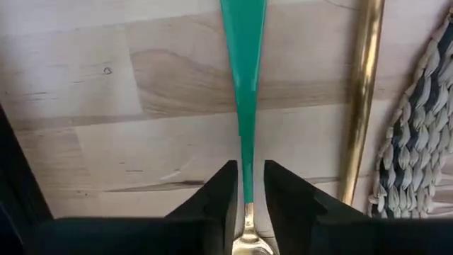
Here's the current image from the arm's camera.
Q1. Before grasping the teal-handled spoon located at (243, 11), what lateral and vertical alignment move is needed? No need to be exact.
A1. left: 4 millimetres; up: 67 millimetres

